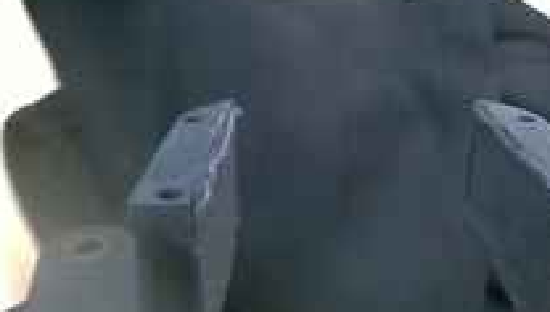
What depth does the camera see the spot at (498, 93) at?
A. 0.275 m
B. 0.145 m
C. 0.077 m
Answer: A
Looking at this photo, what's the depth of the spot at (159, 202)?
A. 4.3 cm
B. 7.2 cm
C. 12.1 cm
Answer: B
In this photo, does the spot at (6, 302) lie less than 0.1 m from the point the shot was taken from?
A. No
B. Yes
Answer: A
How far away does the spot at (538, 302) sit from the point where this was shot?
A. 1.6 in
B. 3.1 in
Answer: B
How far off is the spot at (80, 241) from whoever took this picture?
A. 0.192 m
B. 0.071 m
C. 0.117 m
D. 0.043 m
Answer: B
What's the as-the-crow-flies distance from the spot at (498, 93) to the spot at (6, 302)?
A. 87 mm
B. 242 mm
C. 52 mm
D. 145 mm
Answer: B
